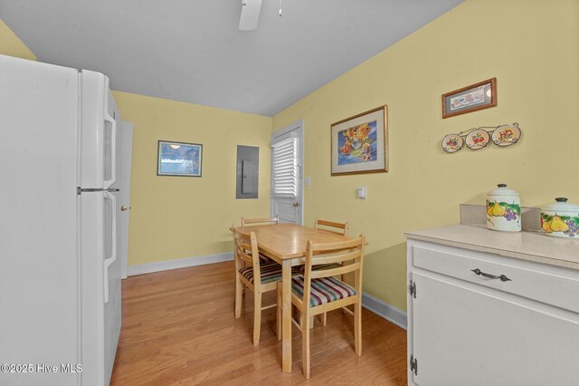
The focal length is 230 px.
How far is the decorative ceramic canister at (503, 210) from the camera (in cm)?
121.7
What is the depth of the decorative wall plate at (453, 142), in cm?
159.6
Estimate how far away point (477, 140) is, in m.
1.47
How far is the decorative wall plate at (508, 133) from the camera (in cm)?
135.7
